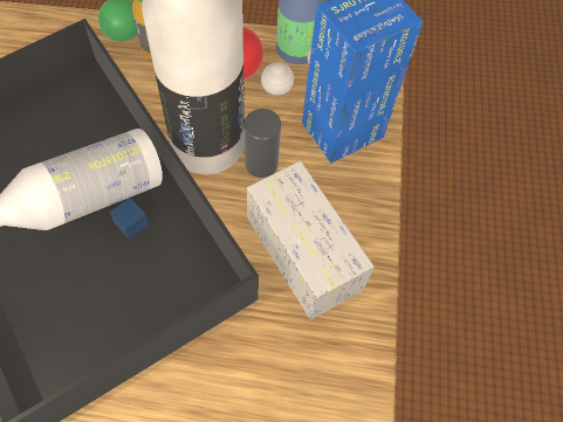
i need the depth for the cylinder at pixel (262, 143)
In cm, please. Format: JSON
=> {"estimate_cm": 66.7}
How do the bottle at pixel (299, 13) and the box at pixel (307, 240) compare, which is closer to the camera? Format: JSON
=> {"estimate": "box"}
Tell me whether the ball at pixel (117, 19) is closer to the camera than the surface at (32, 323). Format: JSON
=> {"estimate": false}
